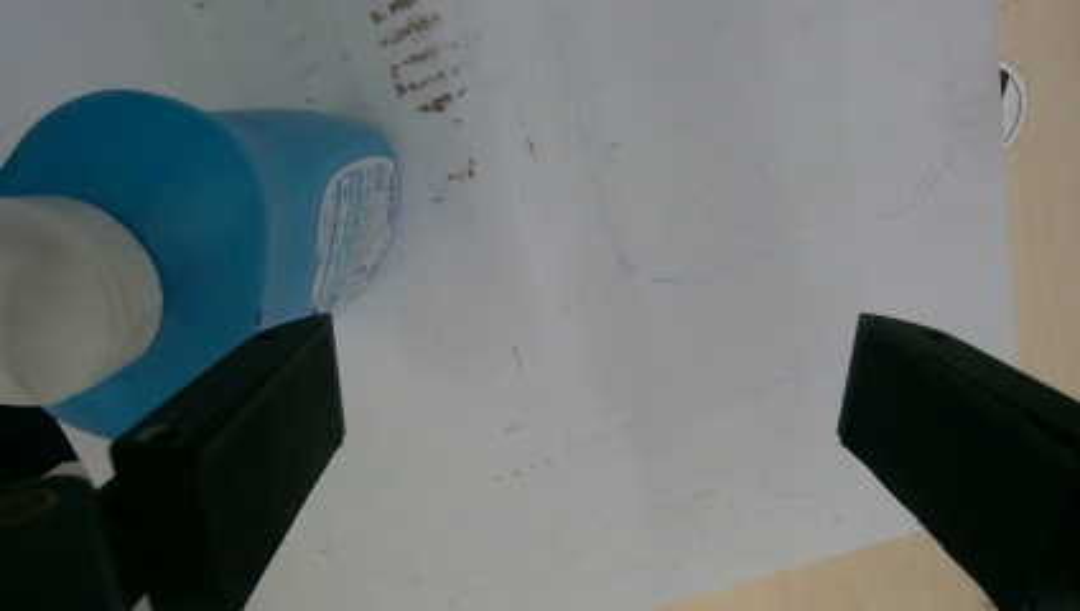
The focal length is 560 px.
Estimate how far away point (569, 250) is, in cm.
27.8
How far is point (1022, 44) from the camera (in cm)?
27.4
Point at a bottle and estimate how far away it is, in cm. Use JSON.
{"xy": [197, 222], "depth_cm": 11.0}
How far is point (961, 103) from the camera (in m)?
0.270
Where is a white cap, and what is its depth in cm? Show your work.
Location: (80, 286)
Edges: (81, 204), (81, 390)
Size in pixels = 390 - 204 = 186 px
True size ≈ 3.2 cm
Depth = focal length × true size / size in pixels = 560 × 3.2 / 186 = 9.6 cm
